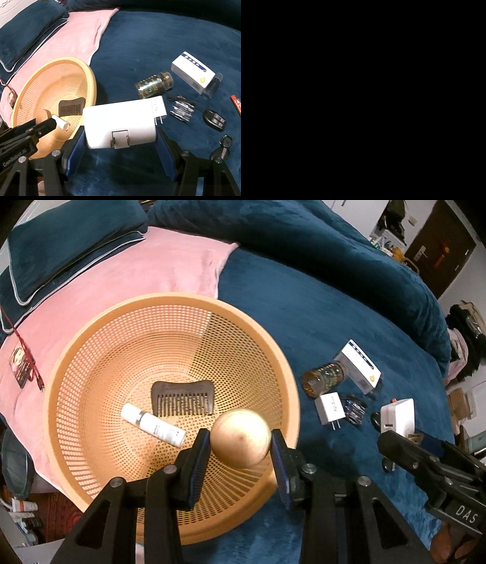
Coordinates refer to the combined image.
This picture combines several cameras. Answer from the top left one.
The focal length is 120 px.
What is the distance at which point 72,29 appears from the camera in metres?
0.611

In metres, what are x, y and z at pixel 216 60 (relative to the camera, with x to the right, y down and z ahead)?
(0.302, -0.119, 0.286)

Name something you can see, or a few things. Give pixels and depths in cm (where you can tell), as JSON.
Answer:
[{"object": "red pack", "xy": [239, 109]}, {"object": "dark little bottle", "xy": [213, 86], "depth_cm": 23.9}, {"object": "white charger block", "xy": [118, 123], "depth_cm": 10.5}]

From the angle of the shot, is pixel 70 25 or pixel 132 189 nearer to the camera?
pixel 132 189

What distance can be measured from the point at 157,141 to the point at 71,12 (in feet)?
3.618

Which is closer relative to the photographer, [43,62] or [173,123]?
[173,123]

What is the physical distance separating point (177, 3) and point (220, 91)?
0.429 meters

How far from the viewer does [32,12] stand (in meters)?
0.544

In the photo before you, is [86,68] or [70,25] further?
[70,25]

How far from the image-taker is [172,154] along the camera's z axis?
0.231ft

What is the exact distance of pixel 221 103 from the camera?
0.757ft

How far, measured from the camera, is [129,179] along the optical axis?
215mm

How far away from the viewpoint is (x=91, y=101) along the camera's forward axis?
0.214m

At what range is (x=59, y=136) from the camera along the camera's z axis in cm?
30.7

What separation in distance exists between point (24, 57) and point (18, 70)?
93 millimetres

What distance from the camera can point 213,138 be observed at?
0.202 metres

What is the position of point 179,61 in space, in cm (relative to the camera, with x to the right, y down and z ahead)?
(15.2, -9.5, 28.1)

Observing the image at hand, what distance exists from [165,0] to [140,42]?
0.278m
